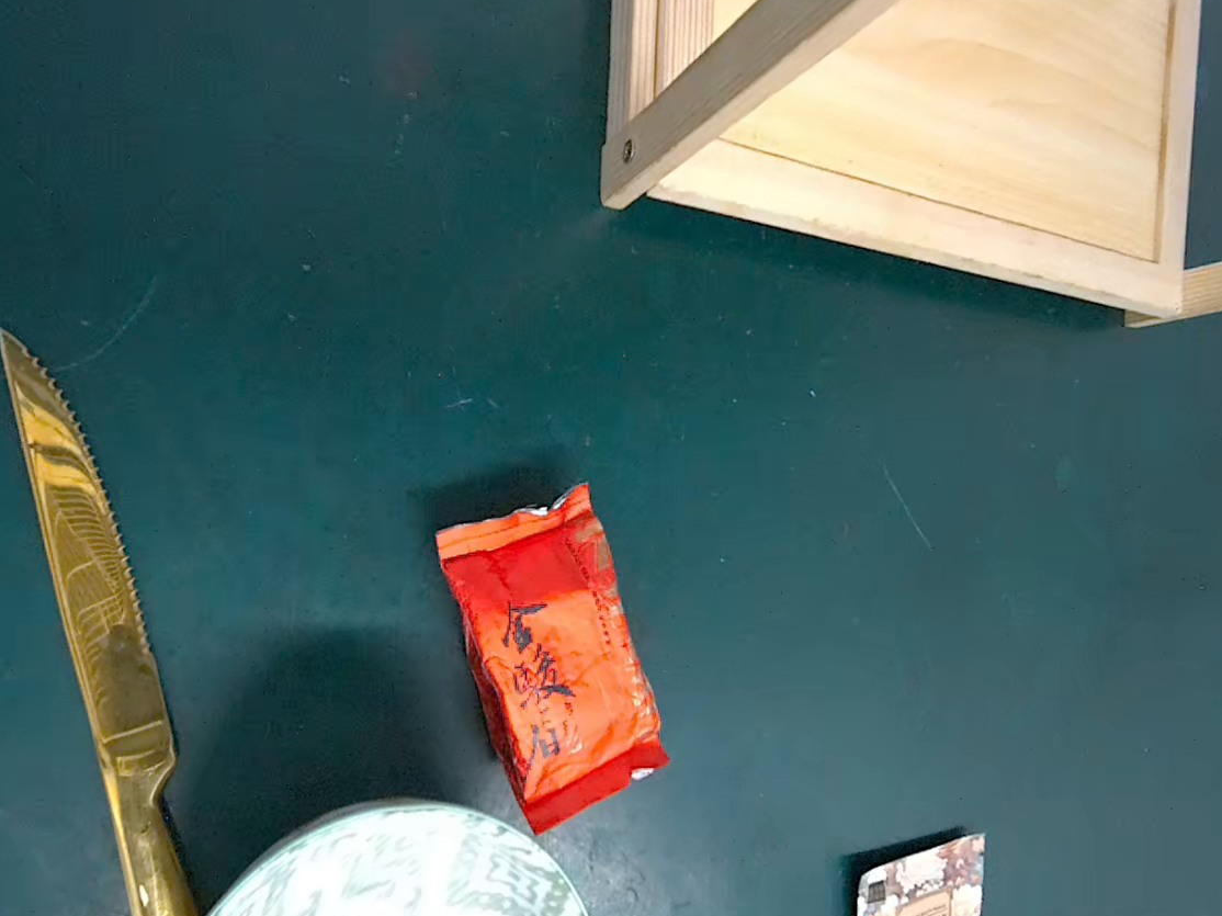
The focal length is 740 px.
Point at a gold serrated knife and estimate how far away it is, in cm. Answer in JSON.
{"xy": [87, 561], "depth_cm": 20.5}
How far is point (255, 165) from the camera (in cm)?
21.7
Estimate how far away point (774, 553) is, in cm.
29.5
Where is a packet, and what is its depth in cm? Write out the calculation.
Location: (525, 565)
Endpoints: (512, 514), (597, 801)
Apparent size = sqrt((597 - 512)**2 + (801 - 514)**2) = 299 px
Actual size ~ 9.4 cm
Distance from the camera = focal length * actual size / apparent size = 740 * 9.4 / 299 = 23.3 cm
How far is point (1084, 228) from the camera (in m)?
0.33
